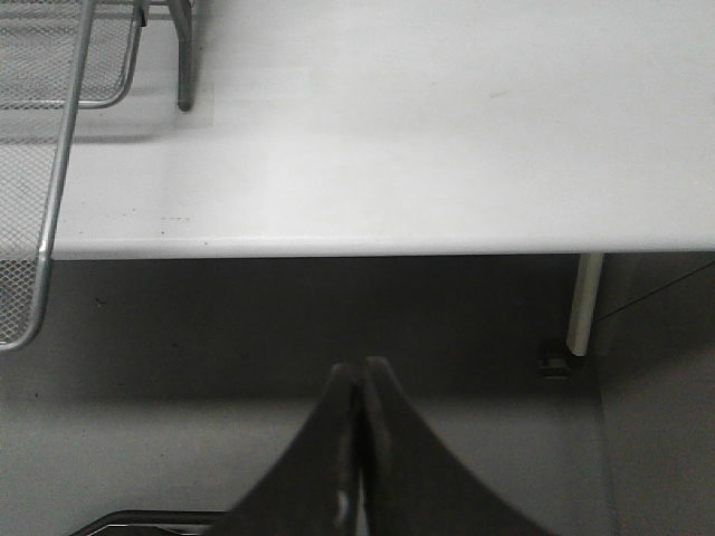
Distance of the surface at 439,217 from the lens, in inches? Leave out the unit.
15.7
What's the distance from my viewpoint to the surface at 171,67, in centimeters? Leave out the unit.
44.2
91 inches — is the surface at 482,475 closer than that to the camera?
Yes.
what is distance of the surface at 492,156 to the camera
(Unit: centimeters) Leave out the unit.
41.5
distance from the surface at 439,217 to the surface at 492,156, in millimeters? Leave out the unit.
64
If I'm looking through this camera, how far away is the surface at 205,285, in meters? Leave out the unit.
1.165
